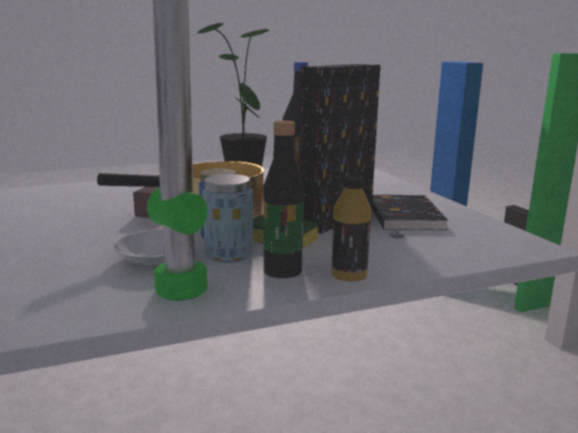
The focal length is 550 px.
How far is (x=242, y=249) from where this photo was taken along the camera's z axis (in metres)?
0.879

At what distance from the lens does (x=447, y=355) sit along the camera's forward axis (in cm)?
216.0

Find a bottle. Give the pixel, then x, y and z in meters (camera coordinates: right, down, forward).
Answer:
[351,232], at (0.091, 0.023, 0.794)

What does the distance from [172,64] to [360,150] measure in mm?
502

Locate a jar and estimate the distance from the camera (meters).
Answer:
(228, 217), 0.853 meters

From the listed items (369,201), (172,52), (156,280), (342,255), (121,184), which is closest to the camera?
(172,52)

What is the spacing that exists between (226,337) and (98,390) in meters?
0.552

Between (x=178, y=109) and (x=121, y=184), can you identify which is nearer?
(x=178, y=109)

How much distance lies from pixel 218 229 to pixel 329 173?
25.3 cm

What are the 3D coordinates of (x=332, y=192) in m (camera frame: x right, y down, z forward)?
(0.081, -0.046, 1.020)

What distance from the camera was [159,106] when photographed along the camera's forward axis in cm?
69.2

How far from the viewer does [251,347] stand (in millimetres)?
2198

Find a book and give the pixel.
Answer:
(408, 212)

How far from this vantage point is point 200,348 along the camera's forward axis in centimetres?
218.7

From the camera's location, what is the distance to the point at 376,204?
113.7 centimetres

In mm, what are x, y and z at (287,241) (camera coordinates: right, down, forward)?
(-2, 37, 809)

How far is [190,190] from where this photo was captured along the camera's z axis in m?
0.731

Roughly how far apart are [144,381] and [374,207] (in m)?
1.242

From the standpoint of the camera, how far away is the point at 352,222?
31.09 inches

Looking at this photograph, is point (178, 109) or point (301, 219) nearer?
point (178, 109)
